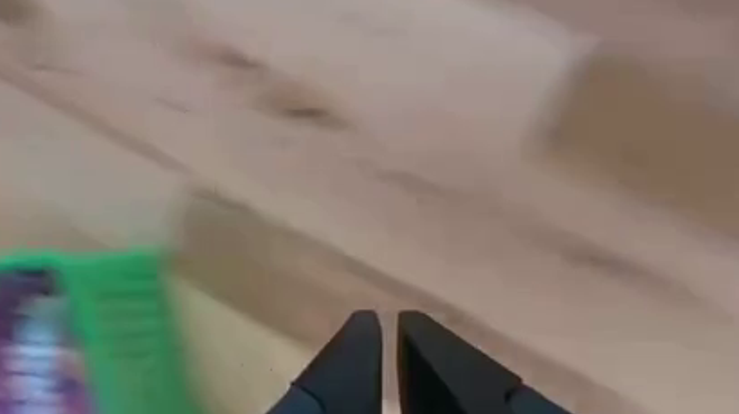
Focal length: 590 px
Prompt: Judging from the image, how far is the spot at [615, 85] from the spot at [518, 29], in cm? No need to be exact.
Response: 3 centimetres

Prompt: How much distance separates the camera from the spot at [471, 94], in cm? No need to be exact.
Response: 18 centimetres

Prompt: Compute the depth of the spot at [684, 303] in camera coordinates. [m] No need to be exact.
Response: 0.17 metres

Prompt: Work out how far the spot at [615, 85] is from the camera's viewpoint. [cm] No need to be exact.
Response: 17 centimetres

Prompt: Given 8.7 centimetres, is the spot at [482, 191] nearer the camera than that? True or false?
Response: False

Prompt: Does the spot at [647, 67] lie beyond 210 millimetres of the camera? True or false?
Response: False

